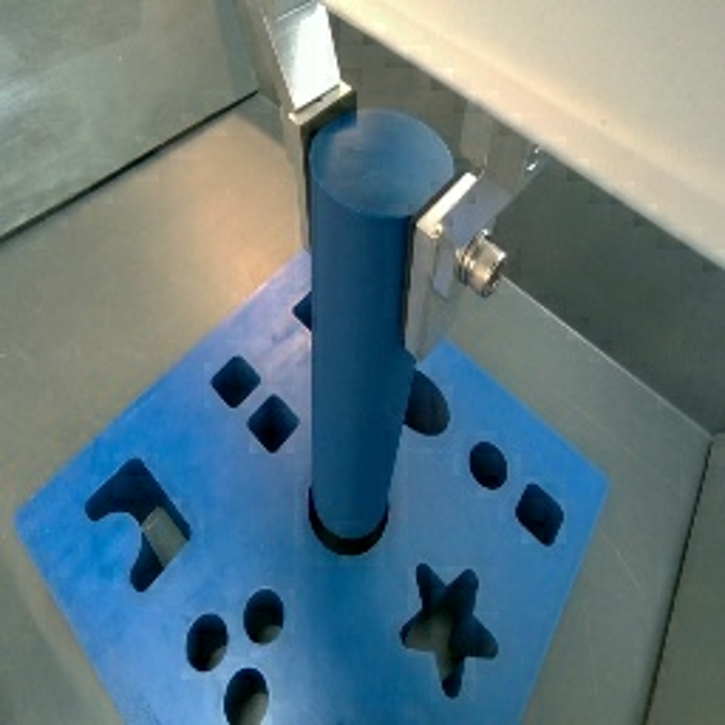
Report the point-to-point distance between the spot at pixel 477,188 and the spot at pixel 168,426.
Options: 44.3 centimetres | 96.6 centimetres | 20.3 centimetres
20.3 centimetres
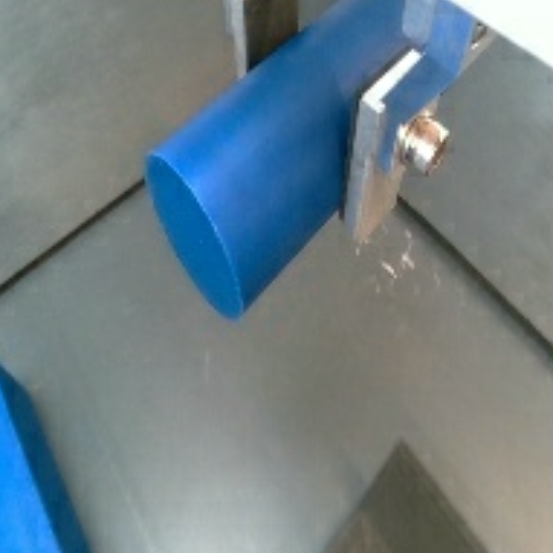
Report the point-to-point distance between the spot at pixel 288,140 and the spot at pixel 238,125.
1.3 centimetres
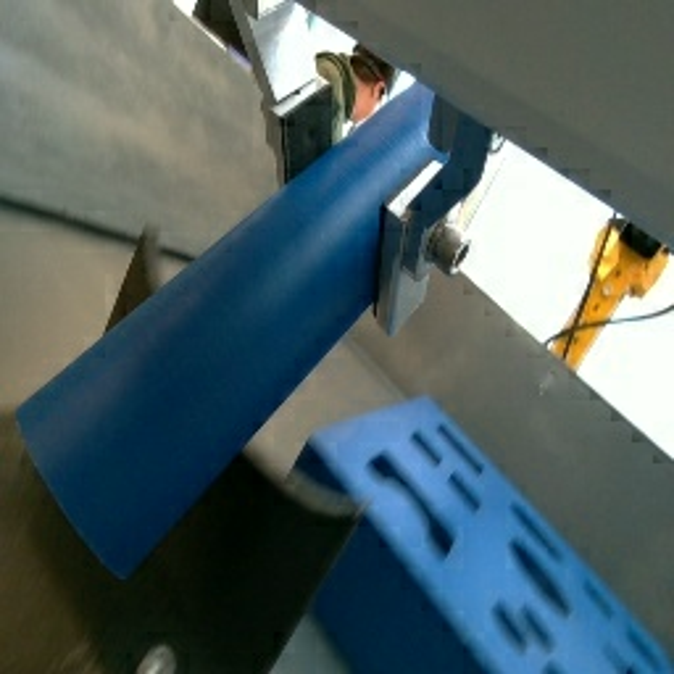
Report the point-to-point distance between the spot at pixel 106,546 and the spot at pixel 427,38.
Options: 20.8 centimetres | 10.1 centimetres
10.1 centimetres
